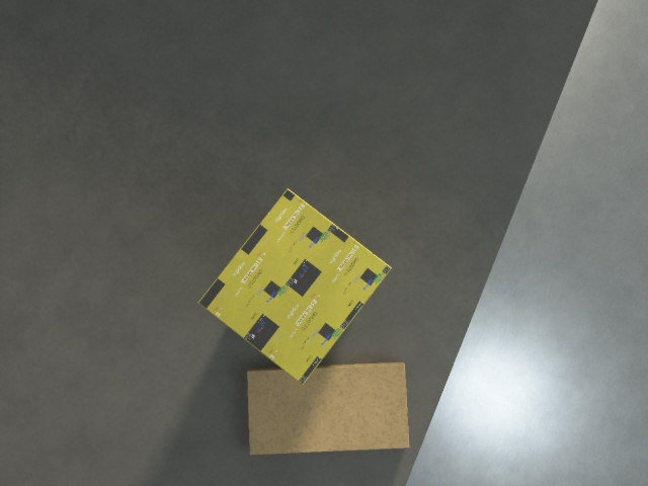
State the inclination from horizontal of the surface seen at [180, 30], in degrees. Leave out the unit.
0

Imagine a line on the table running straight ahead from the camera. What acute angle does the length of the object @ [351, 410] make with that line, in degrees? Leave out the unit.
88

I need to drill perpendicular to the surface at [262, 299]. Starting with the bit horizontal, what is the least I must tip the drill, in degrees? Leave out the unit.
90

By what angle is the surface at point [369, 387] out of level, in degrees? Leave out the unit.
0

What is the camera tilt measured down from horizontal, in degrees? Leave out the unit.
85

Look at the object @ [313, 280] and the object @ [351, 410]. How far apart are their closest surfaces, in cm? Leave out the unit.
1.2

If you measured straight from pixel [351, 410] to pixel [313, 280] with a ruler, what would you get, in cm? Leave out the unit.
27.6

